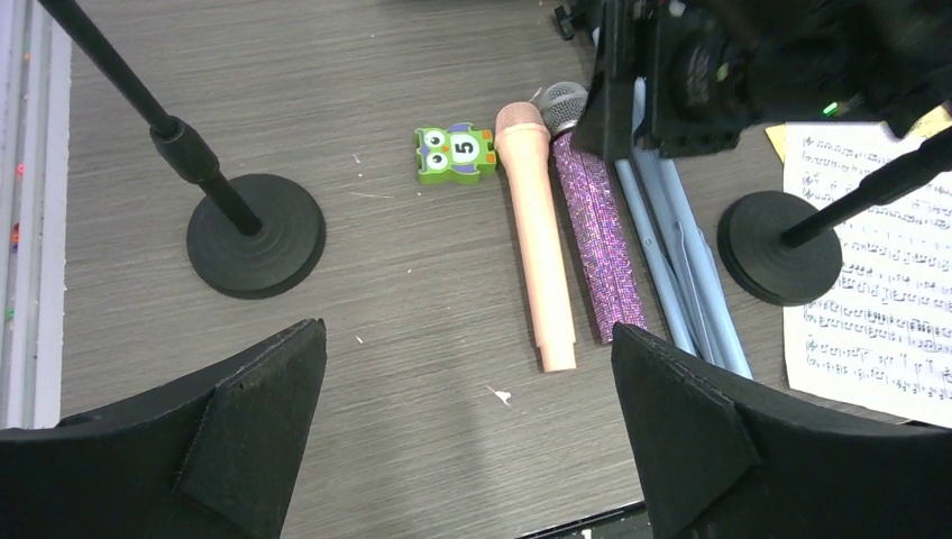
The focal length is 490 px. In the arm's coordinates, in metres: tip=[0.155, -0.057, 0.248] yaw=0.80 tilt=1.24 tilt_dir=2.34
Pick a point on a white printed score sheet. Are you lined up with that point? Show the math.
White printed score sheet: at (867, 339)
Going straight down, the gripper lands at: (444, 407)
Offset right in the picture ~ 0.364 m
Offset up in the picture ~ 0.060 m
Picture right, in the arm's axes = (cos(yaw), sin(yaw)) = (cos(0.80), sin(0.80)) = (0.697, 0.717)
Picture up, in the arm's axes = (-sin(yaw), cos(yaw)) = (-0.717, 0.697)
Move = offset right * picture right + offset up * picture up = 0.364 * (0.697, 0.717) + 0.060 * (-0.717, 0.697) = (0.211, 0.303) m
Goal = tip + move = (0.155, -0.057) + (0.211, 0.303) = (0.366, 0.246) m
Distance to move = sqrt(0.211**2 + 0.303**2) = 0.369 m
Lined up (within 0.02 m)? 0.369 >= 0.02, so no
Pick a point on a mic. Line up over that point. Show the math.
Mic: at (583, 173)
Going straight down, the gripper lands at: (444, 407)
Offset right in the picture ~ 0.109 m
Offset up in the picture ~ 0.186 m
Picture right, in the arm's axes = (cos(yaw), sin(yaw)) = (cos(0.80), sin(0.80)) = (0.697, 0.717)
Picture up, in the arm's axes = (-sin(yaw), cos(yaw)) = (-0.717, 0.697)
Move = offset right * picture right + offset up * picture up = 0.109 * (0.697, 0.717) + 0.186 * (-0.717, 0.697) = (-0.057, 0.208) m
Goal = tip + move = (0.155, -0.057) + (-0.057, 0.208) = (0.098, 0.151) m
Distance to move = sqrt((-0.057)**2 + 0.208**2) = 0.216 m
Lined up before moving (within 0.02 m)? 0.216 >= 0.02, so no
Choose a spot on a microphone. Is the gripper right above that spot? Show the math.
Microphone: at (520, 129)
Going straight down, the gripper lands at: (444, 407)
Offset right in the picture ~ 0.057 m
Offset up in the picture ~ 0.221 m
Picture right, in the arm's axes = (cos(yaw), sin(yaw)) = (cos(0.80), sin(0.80)) = (0.697, 0.717)
Picture up, in the arm's axes = (-sin(yaw), cos(yaw)) = (-0.717, 0.697)
Move = offset right * picture right + offset up * picture up = 0.057 * (0.697, 0.717) + 0.221 * (-0.717, 0.697) = (-0.119, 0.195) m
Goal = tip + move = (0.155, -0.057) + (-0.119, 0.195) = (0.036, 0.138) m
Distance to move = sqrt((-0.119)**2 + 0.195**2) = 0.228 m
Lined up (within 0.02 m)? 0.228 >= 0.02, so no
